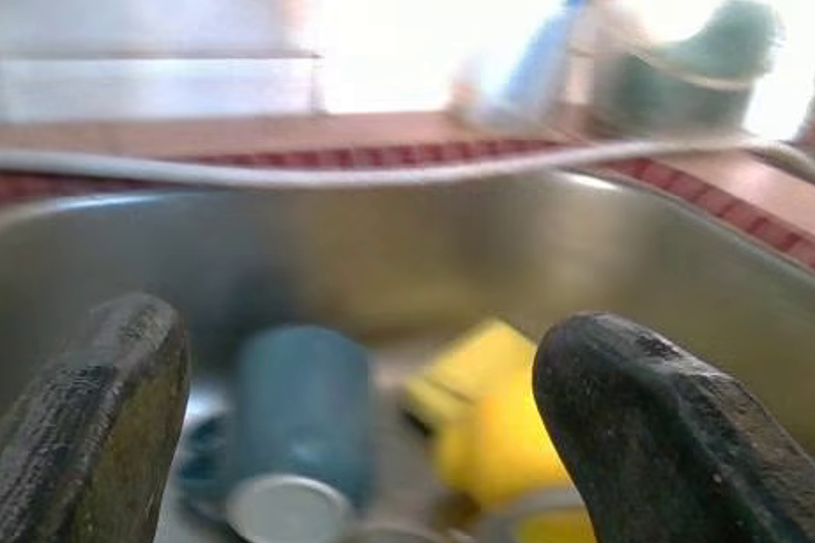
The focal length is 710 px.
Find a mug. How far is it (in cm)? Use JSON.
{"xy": [303, 421], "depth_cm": 32.6}
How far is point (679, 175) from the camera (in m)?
0.403
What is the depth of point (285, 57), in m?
0.422
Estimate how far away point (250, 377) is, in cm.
35.6
